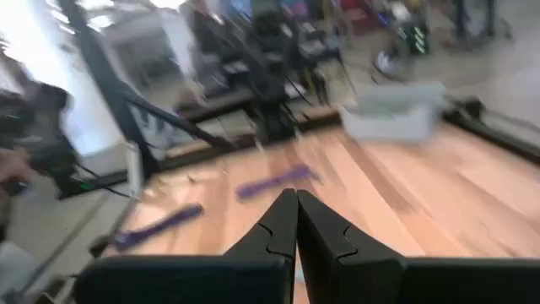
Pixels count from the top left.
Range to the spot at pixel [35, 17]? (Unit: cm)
316.8cm.

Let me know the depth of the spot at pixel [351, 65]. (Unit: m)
4.295m.

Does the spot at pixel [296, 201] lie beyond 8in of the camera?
No.

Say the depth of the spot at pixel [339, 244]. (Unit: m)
0.064m.

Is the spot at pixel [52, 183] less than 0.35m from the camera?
No.

